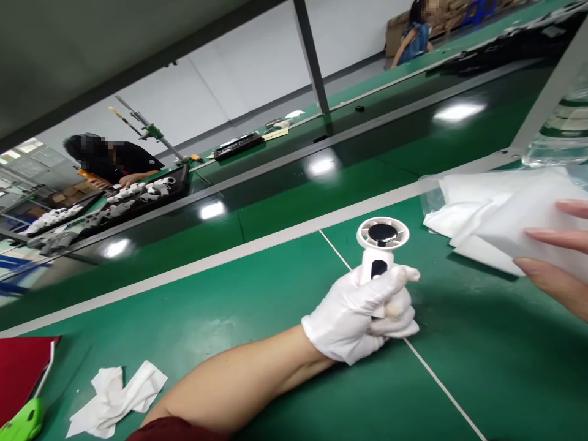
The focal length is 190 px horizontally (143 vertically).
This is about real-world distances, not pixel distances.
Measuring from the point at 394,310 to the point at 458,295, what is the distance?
134 millimetres

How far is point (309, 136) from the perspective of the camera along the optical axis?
3.166 feet

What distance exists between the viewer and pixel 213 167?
0.98 meters

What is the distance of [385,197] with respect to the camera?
1.296 ft

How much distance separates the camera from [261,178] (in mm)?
1367

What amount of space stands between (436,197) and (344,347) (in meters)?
0.33

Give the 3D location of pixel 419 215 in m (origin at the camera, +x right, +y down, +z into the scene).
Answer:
(0.200, -0.011, 0.345)

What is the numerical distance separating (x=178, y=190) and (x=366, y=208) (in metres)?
0.76

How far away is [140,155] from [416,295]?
1764 mm

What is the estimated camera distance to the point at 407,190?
39.4 centimetres

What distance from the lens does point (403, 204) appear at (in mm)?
373

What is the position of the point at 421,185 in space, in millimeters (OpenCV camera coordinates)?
(231, -85, 392)

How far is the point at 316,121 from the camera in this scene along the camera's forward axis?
0.96 metres

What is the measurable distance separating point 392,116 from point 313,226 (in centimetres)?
60.0

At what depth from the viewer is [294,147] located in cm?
97.0

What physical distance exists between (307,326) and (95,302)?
0.56 meters

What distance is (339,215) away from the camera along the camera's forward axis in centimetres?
39.6

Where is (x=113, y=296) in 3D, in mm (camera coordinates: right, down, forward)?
(-429, 242, 399)
